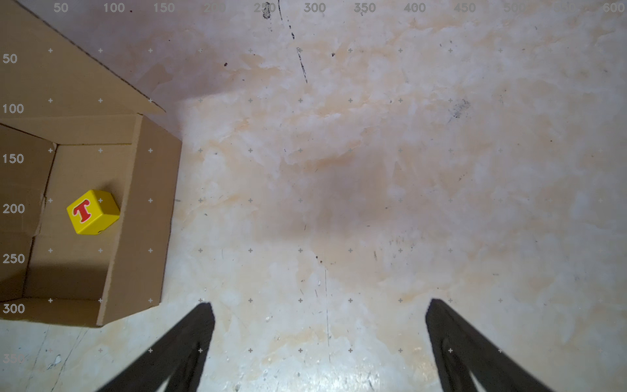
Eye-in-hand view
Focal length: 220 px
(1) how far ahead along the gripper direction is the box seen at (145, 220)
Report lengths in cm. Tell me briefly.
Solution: Around 9.8 cm forward.
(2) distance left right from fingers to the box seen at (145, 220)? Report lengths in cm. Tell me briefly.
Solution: My estimate is 14.6 cm to the left.
